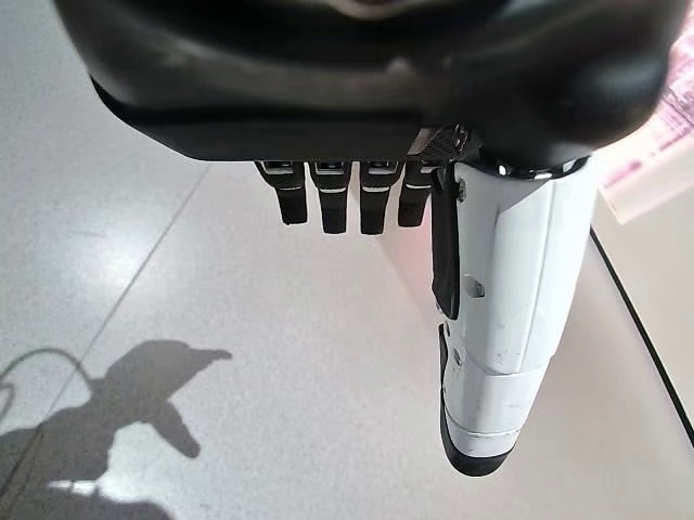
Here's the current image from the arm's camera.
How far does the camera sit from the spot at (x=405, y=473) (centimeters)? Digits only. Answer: 63.8
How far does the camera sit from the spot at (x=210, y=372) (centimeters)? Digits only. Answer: 53.3
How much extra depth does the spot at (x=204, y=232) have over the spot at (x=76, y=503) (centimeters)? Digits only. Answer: 24.3
